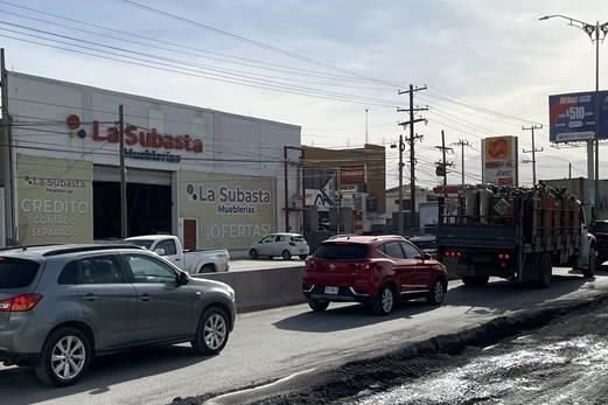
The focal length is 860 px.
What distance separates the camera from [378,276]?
17.2m

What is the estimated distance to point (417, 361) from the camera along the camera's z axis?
11292mm

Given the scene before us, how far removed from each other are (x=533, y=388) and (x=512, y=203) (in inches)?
552

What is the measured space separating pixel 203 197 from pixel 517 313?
4146 cm

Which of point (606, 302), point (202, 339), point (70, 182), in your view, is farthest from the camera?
point (70, 182)

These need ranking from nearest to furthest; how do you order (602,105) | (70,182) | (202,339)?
1. (202,339)
2. (70,182)
3. (602,105)

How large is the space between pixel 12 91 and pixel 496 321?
114ft

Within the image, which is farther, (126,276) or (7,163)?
(7,163)

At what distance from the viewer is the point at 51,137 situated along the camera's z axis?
46.2 metres

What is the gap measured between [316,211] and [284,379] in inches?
2230

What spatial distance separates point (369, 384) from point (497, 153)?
6355 cm

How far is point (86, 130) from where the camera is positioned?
48.1 m

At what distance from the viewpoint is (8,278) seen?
1019cm

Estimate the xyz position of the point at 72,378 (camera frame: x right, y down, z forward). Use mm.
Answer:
(-2727, 2087, 10246)

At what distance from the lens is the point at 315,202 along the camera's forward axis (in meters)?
66.9

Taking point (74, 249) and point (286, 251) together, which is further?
point (286, 251)

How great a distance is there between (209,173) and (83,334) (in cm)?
4691

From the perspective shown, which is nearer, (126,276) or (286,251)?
(126,276)

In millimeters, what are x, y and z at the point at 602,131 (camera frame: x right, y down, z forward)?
(19275, -4592, 54686)

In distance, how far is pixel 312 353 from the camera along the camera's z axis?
12.5 metres

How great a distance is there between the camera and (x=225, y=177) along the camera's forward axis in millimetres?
58518

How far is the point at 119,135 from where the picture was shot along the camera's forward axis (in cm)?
4659

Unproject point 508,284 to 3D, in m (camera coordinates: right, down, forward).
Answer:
(6.06, 2.42, 25.15)
